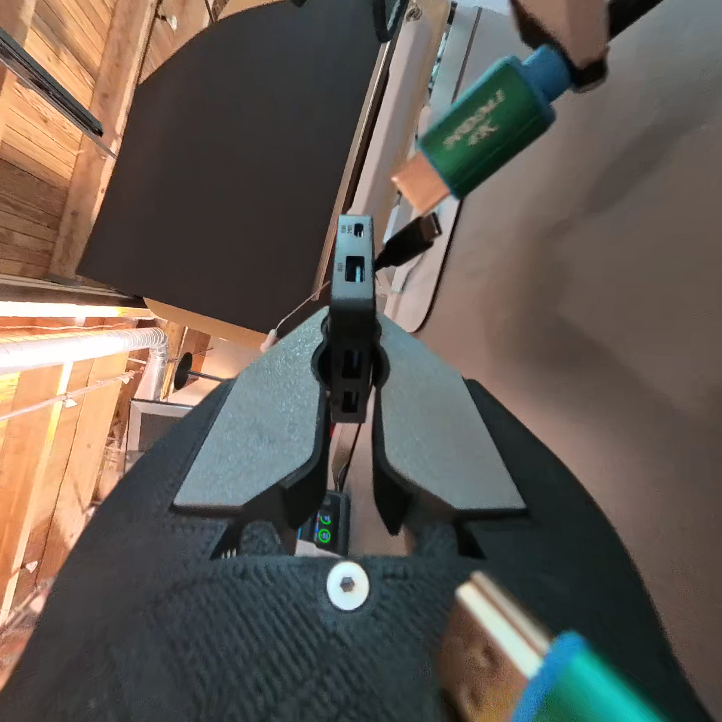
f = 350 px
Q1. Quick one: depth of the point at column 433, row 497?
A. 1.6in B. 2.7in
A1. B

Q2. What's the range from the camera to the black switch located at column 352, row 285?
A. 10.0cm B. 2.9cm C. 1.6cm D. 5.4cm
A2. A

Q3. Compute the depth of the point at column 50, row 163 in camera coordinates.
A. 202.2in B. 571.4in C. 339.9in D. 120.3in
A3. D

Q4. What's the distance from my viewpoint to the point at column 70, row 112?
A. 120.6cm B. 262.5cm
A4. B

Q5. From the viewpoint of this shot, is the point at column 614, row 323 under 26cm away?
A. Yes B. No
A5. A

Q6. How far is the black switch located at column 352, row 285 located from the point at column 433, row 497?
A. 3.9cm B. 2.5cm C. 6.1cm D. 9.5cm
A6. C

